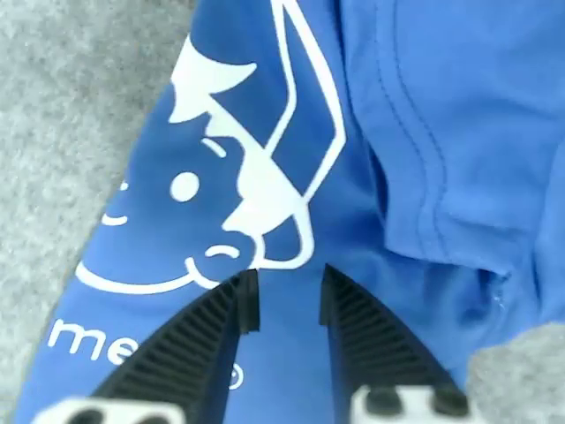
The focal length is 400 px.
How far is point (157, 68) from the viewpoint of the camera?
145 mm

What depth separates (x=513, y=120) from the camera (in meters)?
0.13

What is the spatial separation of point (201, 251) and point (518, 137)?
4.52 inches

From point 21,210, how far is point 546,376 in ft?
0.71

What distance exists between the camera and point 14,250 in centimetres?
16.6

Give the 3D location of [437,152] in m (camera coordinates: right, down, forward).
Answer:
(0.051, -0.020, 0.131)

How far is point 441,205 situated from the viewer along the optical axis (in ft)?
0.44

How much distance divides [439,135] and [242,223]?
7.4 cm

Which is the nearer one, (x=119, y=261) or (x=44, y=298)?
(x=119, y=261)

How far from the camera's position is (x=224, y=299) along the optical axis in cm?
11.4

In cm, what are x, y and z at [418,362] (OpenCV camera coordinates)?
(3.0, 3.3, 8.7)

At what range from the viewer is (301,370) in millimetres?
156

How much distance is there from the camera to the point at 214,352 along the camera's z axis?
9.4 centimetres

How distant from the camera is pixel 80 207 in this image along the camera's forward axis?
6.27 inches

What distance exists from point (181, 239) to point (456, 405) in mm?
103

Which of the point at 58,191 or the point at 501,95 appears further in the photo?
the point at 58,191

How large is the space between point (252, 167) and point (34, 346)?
12.8cm

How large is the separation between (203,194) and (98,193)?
0.04 m

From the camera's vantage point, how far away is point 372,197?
140 millimetres

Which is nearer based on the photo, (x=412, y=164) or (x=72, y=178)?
(x=412, y=164)

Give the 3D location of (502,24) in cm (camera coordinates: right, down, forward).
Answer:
(6.9, -5.9, 12.5)
